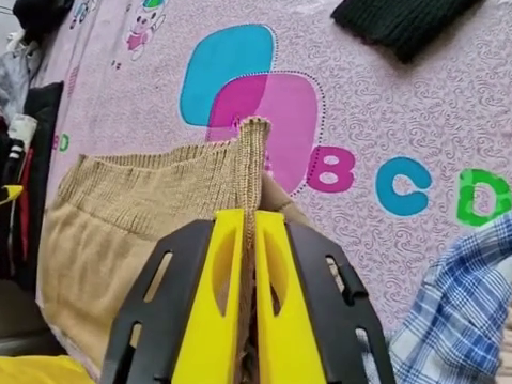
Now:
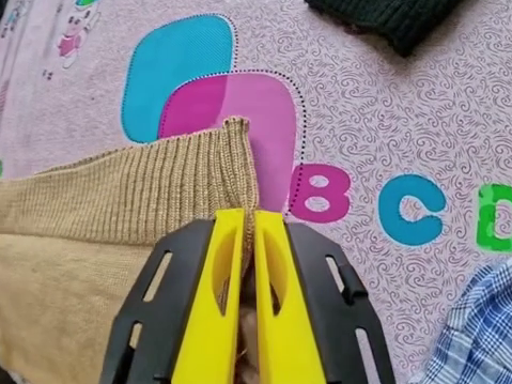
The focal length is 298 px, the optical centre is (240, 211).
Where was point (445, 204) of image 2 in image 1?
[430, 183]
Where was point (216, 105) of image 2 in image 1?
[257, 98]
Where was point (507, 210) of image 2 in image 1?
[485, 191]
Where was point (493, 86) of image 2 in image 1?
[479, 87]
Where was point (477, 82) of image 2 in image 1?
[465, 85]
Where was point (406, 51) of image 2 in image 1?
[406, 59]
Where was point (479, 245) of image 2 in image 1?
[459, 219]
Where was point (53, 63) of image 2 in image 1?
[122, 55]
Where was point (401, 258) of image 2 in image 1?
[392, 225]
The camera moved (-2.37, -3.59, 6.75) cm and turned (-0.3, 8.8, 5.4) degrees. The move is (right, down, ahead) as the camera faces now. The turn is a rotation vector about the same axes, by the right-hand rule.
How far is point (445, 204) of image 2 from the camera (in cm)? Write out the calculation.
Same point in image 1: (430, 183)
Lens distortion: too large to triangulate
Estimated depth ≈ 19.5 cm
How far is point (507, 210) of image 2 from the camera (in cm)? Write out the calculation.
Same point in image 1: (485, 191)
Lens distortion: too large to triangulate
Estimated depth ≈ 17.1 cm
